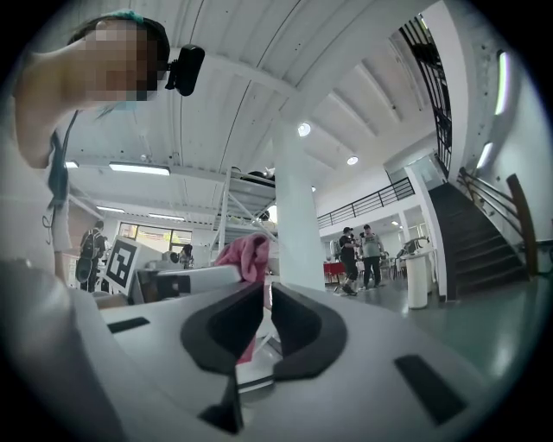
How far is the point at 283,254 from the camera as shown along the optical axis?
0.920 metres

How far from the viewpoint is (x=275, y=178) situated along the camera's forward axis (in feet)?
3.875

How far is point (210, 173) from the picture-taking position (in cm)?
229.5

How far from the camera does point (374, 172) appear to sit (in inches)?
195.12

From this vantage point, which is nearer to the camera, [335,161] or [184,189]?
[184,189]

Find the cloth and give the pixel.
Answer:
(248, 253)

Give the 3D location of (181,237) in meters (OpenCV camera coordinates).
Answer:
(-3.717, 0.735, 4.692)

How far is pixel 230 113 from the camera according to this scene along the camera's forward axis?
52.00 inches

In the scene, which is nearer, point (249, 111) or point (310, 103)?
point (310, 103)

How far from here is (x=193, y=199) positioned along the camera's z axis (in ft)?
10.755

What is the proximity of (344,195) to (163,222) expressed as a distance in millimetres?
8624

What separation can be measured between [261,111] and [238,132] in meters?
0.443

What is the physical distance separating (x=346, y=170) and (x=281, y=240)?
719.0 cm

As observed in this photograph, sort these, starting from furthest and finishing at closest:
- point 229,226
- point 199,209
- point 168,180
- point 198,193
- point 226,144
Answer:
point 199,209, point 198,193, point 168,180, point 226,144, point 229,226

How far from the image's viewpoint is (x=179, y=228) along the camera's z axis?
4684 millimetres

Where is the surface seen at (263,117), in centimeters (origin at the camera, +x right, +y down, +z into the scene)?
(-12.6, -131.0, 142.3)

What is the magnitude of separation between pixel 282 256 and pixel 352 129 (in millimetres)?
6254

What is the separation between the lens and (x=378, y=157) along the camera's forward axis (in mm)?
4695
